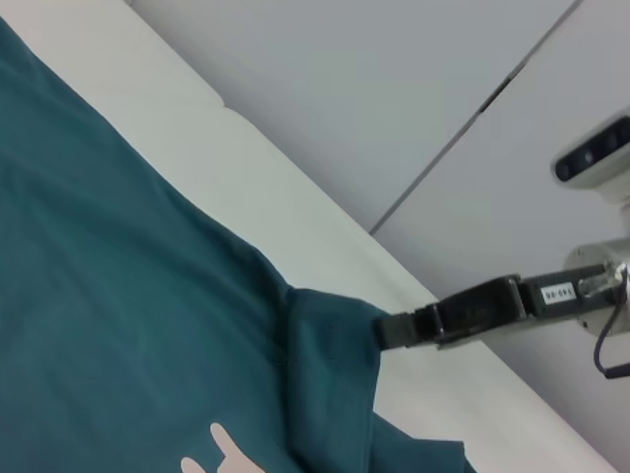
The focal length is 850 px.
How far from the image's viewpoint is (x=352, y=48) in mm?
901

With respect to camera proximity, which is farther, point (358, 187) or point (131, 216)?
point (358, 187)

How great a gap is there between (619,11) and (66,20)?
50.7cm

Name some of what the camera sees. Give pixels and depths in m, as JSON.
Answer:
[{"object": "grey wall", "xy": [406, 13], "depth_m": 0.879}]

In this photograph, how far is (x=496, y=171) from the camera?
0.873 metres

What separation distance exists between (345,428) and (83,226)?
18.0 centimetres

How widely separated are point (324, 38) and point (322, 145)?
0.113m

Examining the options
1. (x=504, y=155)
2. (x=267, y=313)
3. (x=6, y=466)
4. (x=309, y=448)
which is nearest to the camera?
(x=6, y=466)

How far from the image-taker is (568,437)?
2.585ft

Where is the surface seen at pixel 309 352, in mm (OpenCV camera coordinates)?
(-3, 67, 493)

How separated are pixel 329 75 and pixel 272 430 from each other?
1.814 ft

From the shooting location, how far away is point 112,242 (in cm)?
47.2

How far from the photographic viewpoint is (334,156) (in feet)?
3.026

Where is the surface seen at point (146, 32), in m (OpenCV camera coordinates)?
(-0.179, -0.218, 0.899)

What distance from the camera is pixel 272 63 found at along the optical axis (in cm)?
93.0

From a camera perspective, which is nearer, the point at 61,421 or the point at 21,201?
the point at 61,421

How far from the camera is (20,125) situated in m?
0.504

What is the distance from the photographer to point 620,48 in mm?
822
